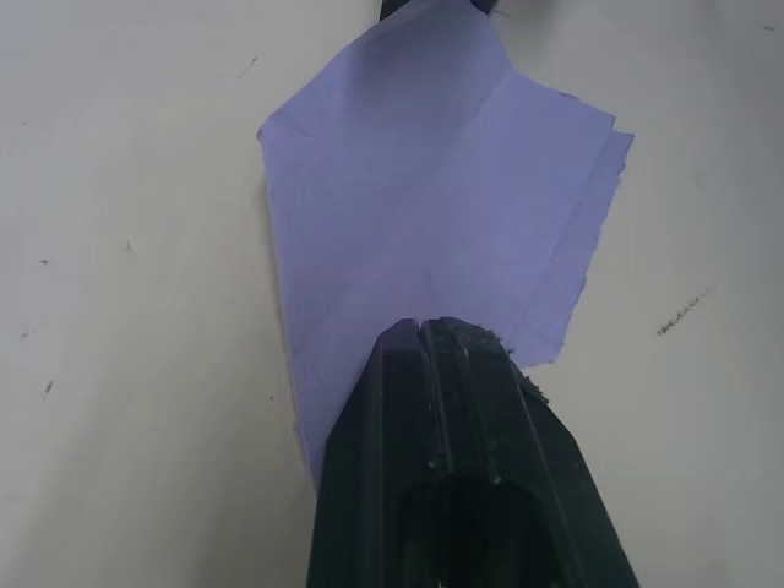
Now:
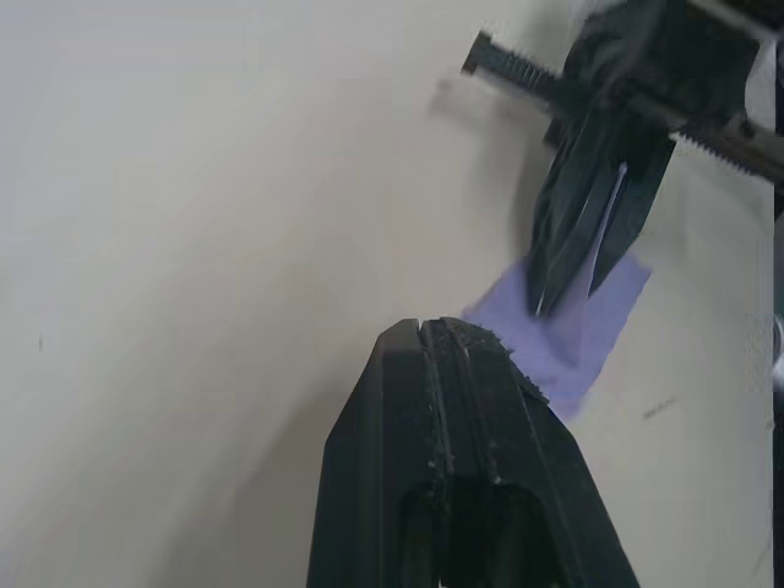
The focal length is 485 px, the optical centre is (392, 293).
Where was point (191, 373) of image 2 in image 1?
[38, 419]
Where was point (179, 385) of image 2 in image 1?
[22, 440]
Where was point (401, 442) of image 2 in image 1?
on the gripper
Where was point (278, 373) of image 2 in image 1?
[157, 392]
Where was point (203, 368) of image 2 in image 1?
[55, 408]
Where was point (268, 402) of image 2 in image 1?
[147, 436]
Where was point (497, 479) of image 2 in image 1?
on the gripper
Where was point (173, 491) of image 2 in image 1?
out of view
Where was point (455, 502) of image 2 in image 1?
on the gripper
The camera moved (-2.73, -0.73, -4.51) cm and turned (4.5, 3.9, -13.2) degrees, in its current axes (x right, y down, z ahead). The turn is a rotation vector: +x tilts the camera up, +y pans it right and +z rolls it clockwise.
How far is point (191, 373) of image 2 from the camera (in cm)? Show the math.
In image 1: (38, 419)
Lens distortion: small
Without the rotation = (38, 419) rotated by (-4.5, -3.9, 13.2) degrees = (-48, 373)
Disparity in x = -48 - 191 = -239 px
Pixels from centre = -48 - 392 = -440 px
Depth = (focal length × move right - pixels from centre × move ahead) / disparity = (485 × (-2.73) - (-440) × (-4.51)) / (-239) = (-1324.05 - 1984.4) / (-239) = -3308.45 / (-239) = 13.8 cm
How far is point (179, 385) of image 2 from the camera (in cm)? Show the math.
In image 1: (22, 440)
Lens distortion: small
Without the rotation = (22, 440) rotated by (-4.5, -3.9, 13.2) degrees = (-73, 392)
Disparity in x = -73 - 179 = -252 px
Pixels from centre = -73 - 392 = -465 px
Depth = (focal length × move right - pixels from centre × move ahead) / disparity = (485 × (-2.73) - (-465) × (-4.51)) / (-252) = (-1324.05 - 2097.15) / (-252) = -3421.2 / (-252) = 13.6 cm
